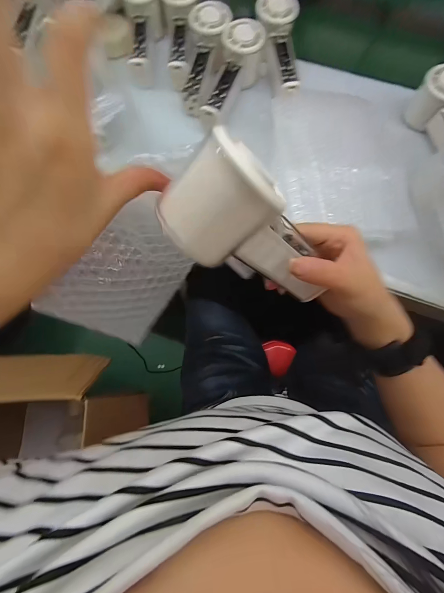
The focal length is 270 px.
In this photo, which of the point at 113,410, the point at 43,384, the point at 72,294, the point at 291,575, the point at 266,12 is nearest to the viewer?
the point at 291,575

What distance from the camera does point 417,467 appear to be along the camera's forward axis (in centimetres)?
19.8

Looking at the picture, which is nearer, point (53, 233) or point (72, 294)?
point (53, 233)

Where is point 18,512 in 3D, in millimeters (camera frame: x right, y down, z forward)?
(-122, 129, 160)

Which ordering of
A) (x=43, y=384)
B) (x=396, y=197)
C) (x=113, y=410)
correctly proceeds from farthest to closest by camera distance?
(x=113, y=410)
(x=43, y=384)
(x=396, y=197)

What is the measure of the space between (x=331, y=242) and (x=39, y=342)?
605 mm

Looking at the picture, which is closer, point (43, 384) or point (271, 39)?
point (271, 39)

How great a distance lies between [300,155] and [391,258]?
17.3 cm

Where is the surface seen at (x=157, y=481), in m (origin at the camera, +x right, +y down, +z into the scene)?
(-0.039, 0.112, 0.163)

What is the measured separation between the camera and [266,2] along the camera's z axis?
1.271ft

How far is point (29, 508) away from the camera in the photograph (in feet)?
0.54

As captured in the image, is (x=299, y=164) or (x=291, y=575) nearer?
(x=291, y=575)

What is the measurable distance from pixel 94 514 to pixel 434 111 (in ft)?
1.90

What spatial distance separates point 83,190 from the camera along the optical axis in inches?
5.55

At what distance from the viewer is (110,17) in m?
0.41

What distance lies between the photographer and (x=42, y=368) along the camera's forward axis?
1.866 ft

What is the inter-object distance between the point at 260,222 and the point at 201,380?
14.18 inches

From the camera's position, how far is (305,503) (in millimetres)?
149

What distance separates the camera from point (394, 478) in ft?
0.61

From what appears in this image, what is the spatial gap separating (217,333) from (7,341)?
385 mm

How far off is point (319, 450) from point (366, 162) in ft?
1.08

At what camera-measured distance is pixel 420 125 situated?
1.301ft

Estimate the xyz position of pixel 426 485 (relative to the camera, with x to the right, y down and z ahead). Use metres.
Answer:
(0.139, 0.128, 0.182)
